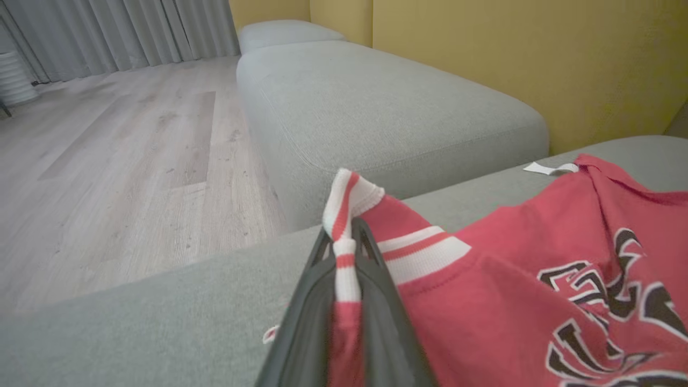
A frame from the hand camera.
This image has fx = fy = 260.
1. Which of the spot at pixel [566, 174] and the spot at pixel [427, 77] is the camera farther from?
the spot at pixel [427, 77]
2. How far away does the spot at pixel [535, 57] sit from the point where this was shot?
0.580 meters
3. Depth estimate for the spot at pixel [406, 32], please.
1.018 meters
